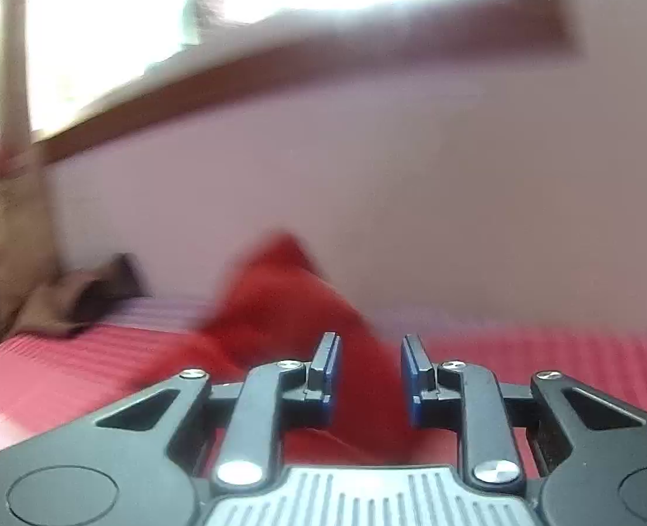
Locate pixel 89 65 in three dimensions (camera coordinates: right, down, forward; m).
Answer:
(-0.608, -0.479, 0.913)

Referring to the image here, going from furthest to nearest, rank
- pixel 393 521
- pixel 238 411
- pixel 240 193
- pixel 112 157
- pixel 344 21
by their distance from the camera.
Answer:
1. pixel 112 157
2. pixel 240 193
3. pixel 344 21
4. pixel 238 411
5. pixel 393 521

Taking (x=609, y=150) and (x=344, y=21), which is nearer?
(x=609, y=150)

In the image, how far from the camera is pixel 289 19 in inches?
20.32

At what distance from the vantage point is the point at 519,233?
0.455 m

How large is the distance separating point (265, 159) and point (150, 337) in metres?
0.339

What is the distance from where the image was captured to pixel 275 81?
0.546m

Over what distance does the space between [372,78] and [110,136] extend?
0.544 m

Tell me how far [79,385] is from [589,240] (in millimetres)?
679

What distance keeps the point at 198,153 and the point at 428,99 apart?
1.214 ft

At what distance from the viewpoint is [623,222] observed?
0.392m

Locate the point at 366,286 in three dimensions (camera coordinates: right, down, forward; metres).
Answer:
(0.056, 0.031, 0.577)

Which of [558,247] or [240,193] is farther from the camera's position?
[240,193]

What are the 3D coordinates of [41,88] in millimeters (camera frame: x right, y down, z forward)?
(-753, -431, 903)

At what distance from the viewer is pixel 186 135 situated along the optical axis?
65.3 centimetres

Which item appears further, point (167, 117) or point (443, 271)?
point (167, 117)

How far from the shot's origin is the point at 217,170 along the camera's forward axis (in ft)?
2.106

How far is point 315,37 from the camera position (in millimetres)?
503

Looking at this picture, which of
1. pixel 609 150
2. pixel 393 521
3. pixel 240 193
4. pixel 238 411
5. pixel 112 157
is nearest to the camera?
pixel 393 521

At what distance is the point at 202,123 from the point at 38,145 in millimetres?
602

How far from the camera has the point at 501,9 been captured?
39.0cm

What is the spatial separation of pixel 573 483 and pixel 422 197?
18.63 inches

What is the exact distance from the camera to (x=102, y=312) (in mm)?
789
